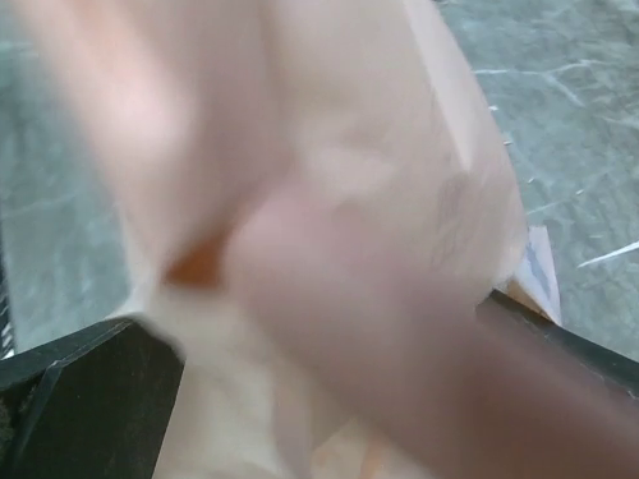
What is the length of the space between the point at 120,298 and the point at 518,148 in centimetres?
25.0

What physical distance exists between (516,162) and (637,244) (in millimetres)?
76

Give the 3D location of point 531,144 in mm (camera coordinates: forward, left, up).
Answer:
(277, -120, 54)

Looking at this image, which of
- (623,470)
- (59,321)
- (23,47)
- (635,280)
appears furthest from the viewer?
(23,47)

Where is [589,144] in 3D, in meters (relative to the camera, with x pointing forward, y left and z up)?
(0.270, -0.151, 0.053)

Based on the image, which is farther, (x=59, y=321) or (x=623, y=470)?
(x=59, y=321)

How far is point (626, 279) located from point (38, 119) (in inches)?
14.92

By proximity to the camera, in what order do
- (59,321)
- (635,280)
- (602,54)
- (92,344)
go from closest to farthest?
(92,344)
(635,280)
(602,54)
(59,321)

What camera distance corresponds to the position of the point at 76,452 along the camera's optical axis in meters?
0.09

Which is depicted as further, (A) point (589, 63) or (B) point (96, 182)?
(B) point (96, 182)

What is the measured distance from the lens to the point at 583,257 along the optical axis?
259 millimetres

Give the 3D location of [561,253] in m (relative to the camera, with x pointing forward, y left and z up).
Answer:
(0.262, -0.130, -0.008)

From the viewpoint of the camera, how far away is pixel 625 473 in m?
0.07

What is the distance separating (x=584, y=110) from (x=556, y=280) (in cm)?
9.9

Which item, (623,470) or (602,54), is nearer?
(623,470)

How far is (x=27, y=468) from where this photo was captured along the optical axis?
0.08 metres

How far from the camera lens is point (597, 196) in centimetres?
26.4

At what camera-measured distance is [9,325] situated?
1.054ft

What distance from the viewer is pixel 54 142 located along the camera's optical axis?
34.4 centimetres

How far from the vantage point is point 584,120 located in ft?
0.90

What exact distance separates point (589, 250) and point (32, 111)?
14.38 inches

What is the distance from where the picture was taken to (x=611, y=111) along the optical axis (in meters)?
0.27

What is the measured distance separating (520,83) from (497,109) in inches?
0.82
